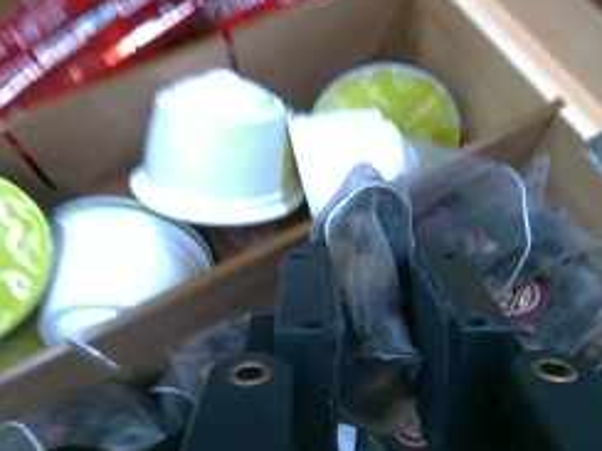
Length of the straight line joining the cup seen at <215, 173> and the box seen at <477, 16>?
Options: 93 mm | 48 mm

93 mm

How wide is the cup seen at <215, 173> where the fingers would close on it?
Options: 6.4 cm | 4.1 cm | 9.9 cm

4.1 cm

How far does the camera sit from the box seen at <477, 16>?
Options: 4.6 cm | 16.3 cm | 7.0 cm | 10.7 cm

16.3 cm

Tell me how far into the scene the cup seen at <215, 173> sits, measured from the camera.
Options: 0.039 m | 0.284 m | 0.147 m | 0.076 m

0.147 m

